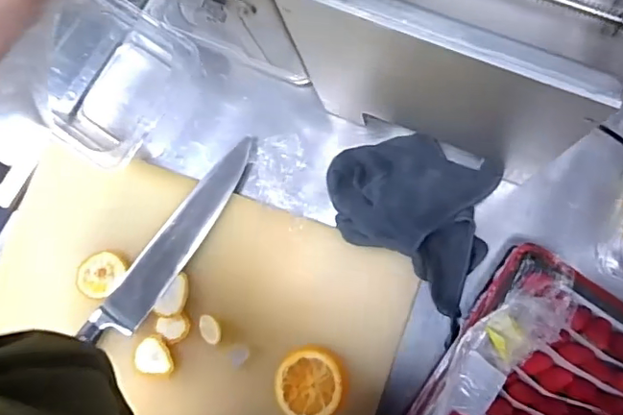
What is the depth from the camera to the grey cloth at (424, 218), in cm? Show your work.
Opposite edges: (326, 182), (487, 250)
Physical size parallel to the image plane ≈ 19.2 cm
Size in pixels = √((487 − 326)² + (250 − 182)²) = 175 px
Focal length ≈ 540 px
Distance = focal length × physical size / size in pixels = 540 × 19.2 / 175 = 59.2 cm
